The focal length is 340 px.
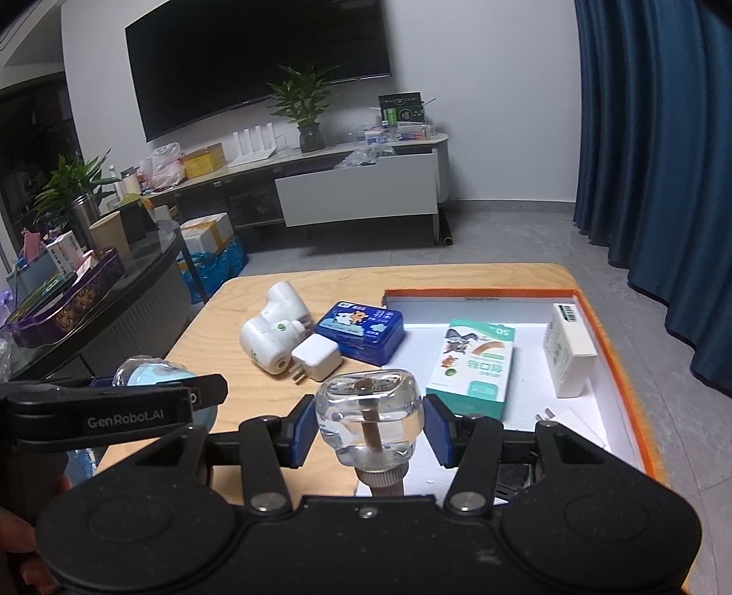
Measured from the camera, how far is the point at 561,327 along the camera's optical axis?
282mm

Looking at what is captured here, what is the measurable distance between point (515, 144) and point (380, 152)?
0.719 metres

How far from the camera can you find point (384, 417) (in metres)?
0.118

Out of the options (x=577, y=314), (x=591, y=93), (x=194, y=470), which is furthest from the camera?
(x=591, y=93)

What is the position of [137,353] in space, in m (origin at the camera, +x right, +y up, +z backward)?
(-0.484, -0.066, -0.593)

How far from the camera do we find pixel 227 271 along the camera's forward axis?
4.367 feet

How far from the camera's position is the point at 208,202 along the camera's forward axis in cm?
137.1

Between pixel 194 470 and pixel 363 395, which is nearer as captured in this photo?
pixel 194 470

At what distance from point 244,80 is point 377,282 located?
141.5 cm

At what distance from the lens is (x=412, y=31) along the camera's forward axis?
1.088m

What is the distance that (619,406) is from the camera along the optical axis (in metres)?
0.225

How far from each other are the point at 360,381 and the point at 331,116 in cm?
161.6

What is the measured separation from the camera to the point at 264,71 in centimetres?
118.9

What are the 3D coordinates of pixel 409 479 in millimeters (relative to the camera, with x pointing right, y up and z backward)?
(32, -125, -250)

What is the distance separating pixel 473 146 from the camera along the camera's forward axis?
4.610 feet

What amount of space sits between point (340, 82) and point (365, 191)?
59.2cm

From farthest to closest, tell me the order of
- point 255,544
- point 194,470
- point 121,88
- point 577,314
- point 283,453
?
1. point 121,88
2. point 577,314
3. point 283,453
4. point 194,470
5. point 255,544

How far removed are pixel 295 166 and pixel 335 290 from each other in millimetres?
981

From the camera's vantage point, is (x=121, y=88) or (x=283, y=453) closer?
(x=283, y=453)

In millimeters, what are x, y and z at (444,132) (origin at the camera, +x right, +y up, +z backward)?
(347, 881, -1387)

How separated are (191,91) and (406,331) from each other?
1.724m

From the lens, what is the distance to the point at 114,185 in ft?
4.730

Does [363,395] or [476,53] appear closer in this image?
[363,395]
